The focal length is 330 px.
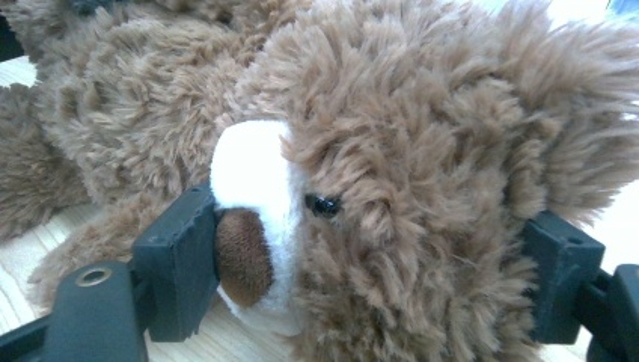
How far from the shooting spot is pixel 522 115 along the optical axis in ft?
0.226

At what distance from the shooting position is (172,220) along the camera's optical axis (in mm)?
74

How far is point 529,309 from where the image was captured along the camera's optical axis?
72mm

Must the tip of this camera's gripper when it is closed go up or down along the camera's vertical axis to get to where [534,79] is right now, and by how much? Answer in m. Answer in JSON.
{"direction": "up", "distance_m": 0.028}

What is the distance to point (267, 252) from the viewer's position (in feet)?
0.266

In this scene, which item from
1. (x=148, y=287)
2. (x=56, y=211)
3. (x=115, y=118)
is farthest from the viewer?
(x=56, y=211)

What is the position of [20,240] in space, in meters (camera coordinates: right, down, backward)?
(-0.187, 0.038, -0.204)

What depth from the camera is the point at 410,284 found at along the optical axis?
0.221 ft

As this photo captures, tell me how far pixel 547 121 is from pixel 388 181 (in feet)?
0.118

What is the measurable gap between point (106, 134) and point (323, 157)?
0.135 metres

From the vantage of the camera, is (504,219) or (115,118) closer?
(504,219)

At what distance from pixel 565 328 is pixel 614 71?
0.185 feet

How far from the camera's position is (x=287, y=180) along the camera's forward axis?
0.079 metres

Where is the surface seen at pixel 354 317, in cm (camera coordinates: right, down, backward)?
(0.8, 3.0, -7.2)

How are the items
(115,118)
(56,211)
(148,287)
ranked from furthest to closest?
(56,211), (115,118), (148,287)

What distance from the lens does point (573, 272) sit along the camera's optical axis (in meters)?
0.067

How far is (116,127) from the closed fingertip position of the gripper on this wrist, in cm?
11.8

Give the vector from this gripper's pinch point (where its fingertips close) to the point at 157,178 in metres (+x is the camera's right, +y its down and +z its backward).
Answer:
(-0.083, -0.007, -0.038)

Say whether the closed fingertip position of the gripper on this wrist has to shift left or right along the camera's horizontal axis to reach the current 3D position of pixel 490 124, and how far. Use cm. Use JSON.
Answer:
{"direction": "right", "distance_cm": 2.7}

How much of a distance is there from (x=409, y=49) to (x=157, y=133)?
119 millimetres

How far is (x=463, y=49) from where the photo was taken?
72 millimetres

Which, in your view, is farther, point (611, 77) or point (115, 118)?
point (115, 118)

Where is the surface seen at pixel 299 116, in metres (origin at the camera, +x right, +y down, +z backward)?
(-0.005, -0.015, -0.079)

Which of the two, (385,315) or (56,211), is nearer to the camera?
(385,315)

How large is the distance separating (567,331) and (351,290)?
0.051 metres

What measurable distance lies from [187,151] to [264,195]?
0.251 ft

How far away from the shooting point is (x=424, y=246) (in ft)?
0.224
